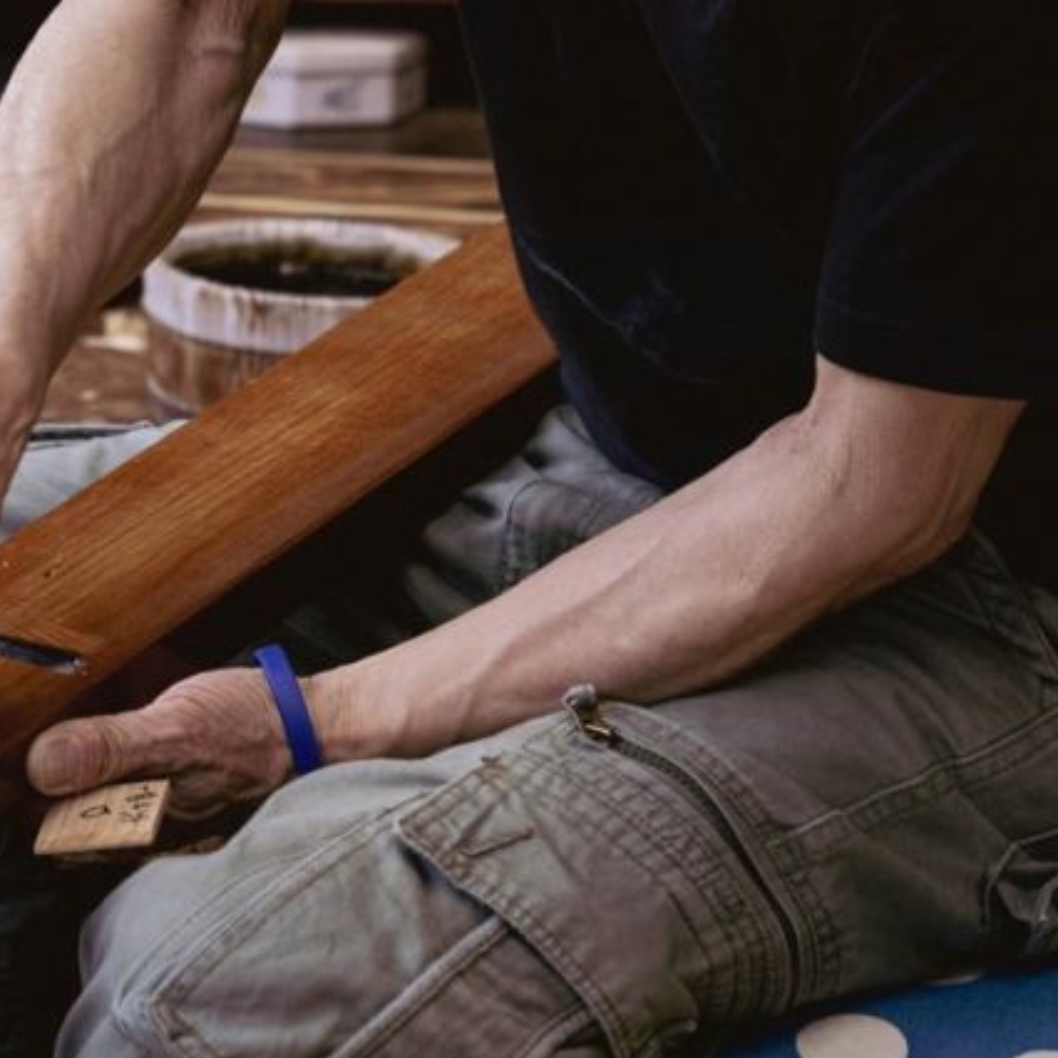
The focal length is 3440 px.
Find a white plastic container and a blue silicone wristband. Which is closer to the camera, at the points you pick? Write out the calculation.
White plastic container: at (339, 80), depth ≈ 321.2 cm
Blue silicone wristband: at (291, 709), depth ≈ 155.1 cm
Comparison: 155.1 < 321.2
Closer to the camera: blue silicone wristband
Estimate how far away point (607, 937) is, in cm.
141.7
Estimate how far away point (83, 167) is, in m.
1.69
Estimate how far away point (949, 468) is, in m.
1.47
